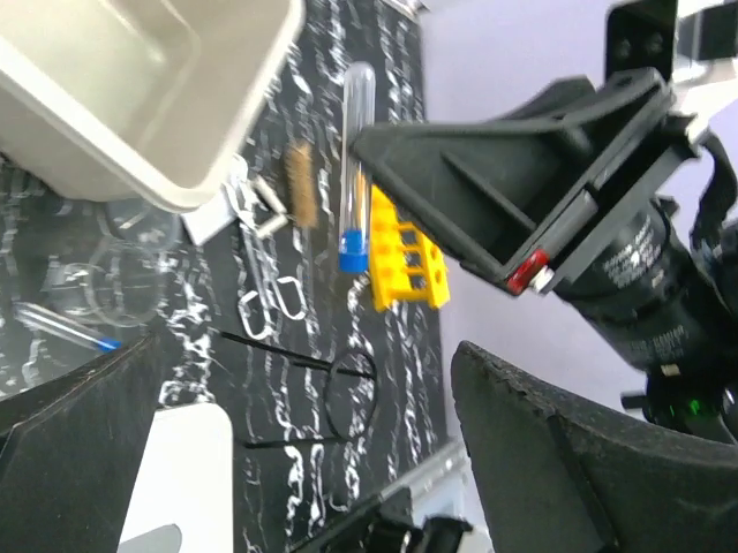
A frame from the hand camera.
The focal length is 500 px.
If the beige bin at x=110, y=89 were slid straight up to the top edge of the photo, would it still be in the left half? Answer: yes
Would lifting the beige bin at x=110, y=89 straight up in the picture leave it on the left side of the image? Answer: yes
